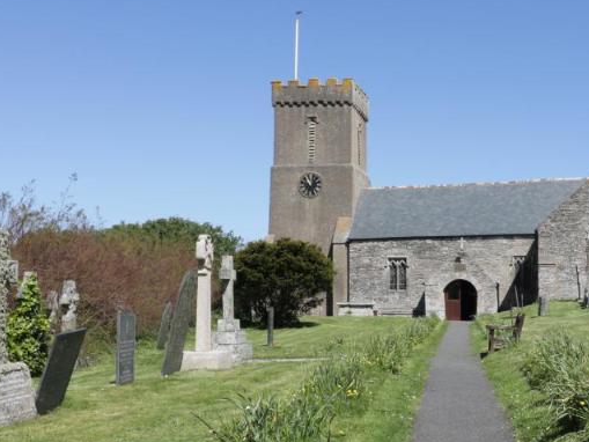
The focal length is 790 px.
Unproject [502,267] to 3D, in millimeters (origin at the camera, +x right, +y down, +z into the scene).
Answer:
(12931, 2895, 47404)

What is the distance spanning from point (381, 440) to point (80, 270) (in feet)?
53.7

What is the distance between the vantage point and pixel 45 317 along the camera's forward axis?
18.8m

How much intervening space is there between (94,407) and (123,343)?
3139mm

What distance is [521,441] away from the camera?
10086 mm

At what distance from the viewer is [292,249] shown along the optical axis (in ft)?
132

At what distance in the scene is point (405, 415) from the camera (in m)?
12.3

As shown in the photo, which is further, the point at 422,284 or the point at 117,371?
the point at 422,284

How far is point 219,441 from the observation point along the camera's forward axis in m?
9.28

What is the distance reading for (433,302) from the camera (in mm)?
48654

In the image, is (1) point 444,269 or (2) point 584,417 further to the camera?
(1) point 444,269

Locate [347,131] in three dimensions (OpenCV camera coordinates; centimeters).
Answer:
(383, -613, 5511)

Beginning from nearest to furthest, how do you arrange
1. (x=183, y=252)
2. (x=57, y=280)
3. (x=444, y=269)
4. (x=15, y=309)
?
(x=15, y=309) → (x=57, y=280) → (x=183, y=252) → (x=444, y=269)

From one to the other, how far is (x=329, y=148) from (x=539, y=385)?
1675 inches

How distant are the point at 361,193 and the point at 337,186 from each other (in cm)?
191

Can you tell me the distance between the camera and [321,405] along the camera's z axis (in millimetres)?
10015

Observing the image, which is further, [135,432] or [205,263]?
[205,263]

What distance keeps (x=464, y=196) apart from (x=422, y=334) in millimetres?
24720

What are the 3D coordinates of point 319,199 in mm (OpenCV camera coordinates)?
(1916, -1417, 55201)

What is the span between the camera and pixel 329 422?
372 inches

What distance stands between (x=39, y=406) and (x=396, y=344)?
10970mm

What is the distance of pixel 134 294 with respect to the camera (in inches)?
1092

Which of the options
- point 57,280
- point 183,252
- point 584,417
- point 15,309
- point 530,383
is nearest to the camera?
point 584,417
